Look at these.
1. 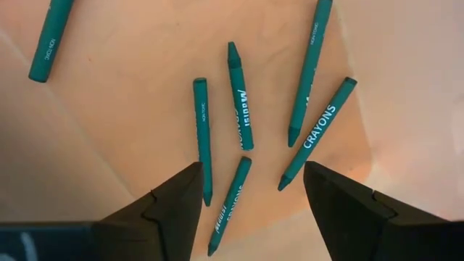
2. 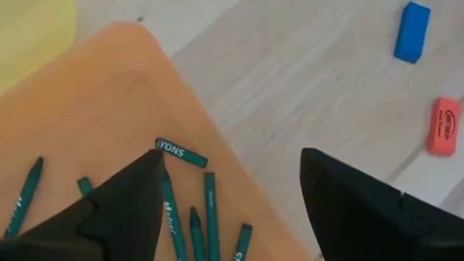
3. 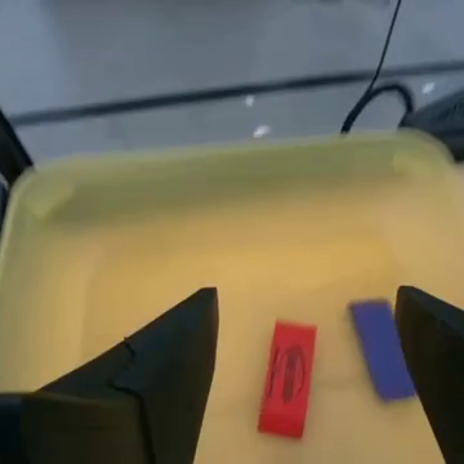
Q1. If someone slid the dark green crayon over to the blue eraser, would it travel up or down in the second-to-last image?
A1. up

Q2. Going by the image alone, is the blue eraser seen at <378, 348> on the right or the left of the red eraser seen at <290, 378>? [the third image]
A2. right

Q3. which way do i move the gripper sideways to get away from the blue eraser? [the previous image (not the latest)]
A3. left

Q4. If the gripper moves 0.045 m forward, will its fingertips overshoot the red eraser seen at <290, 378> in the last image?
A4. no

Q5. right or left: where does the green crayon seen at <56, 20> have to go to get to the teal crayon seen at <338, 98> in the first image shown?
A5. right

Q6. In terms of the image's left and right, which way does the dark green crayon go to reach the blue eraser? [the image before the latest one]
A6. right

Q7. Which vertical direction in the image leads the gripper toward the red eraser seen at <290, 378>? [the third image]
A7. down

